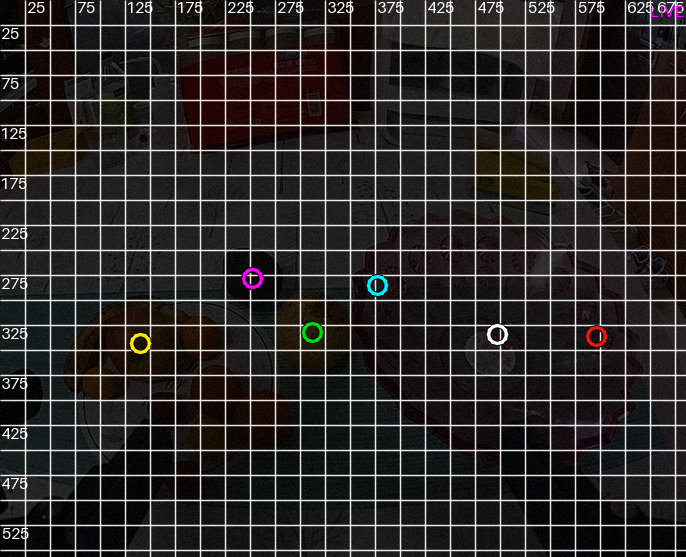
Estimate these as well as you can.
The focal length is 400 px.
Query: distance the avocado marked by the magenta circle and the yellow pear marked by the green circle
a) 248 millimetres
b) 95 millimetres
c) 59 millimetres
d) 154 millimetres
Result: b
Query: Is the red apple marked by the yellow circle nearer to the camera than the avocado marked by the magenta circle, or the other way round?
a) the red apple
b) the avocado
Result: a
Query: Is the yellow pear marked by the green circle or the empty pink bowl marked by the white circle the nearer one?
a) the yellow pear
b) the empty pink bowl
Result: a
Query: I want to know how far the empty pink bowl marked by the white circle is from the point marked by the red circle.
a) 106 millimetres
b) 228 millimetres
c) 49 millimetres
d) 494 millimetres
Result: a
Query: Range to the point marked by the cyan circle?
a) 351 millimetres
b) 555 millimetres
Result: a
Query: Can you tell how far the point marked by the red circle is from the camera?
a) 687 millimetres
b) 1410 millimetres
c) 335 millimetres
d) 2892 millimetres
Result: c
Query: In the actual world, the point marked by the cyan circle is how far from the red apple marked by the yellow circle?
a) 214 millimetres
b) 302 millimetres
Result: a
